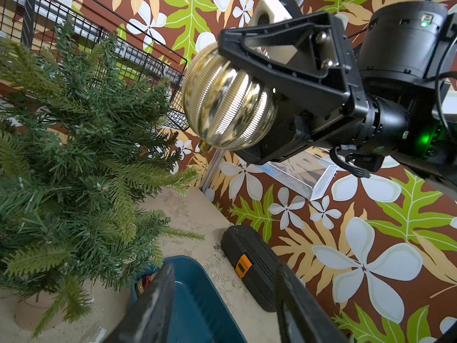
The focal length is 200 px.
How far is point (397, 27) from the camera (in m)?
0.170
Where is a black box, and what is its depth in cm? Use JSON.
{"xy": [254, 261], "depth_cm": 57.5}
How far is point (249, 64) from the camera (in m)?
0.118
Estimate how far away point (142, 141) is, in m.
0.263
